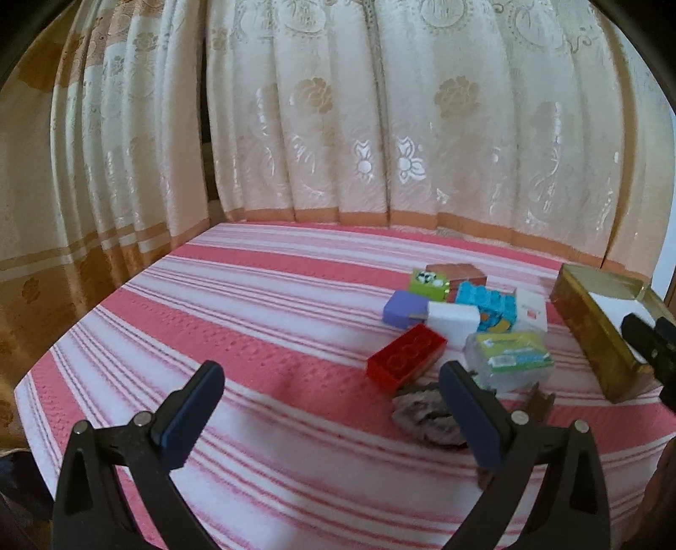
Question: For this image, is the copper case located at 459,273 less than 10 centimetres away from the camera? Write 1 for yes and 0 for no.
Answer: 0

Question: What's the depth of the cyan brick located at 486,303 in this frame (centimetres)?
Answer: Roughly 20.7 centimetres.

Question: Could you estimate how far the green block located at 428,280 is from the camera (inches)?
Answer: Roughly 10.0 inches.

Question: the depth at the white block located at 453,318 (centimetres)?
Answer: Roughly 19.8 centimetres.

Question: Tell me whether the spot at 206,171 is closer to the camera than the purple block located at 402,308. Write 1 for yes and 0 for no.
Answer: 0

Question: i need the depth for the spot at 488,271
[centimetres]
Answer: Roughly 33.1 centimetres.

